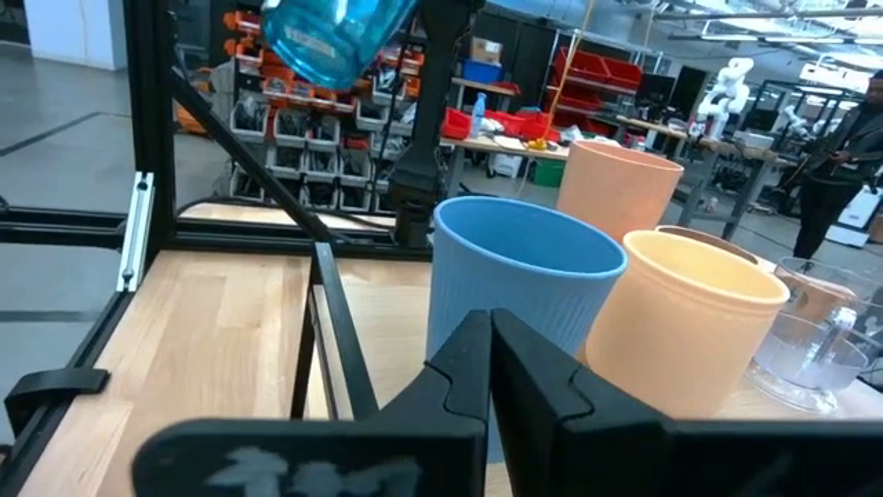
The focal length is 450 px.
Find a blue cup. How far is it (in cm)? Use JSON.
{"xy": [526, 249], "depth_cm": 22.1}
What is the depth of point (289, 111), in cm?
213.7
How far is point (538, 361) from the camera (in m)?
0.075
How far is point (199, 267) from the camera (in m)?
0.580
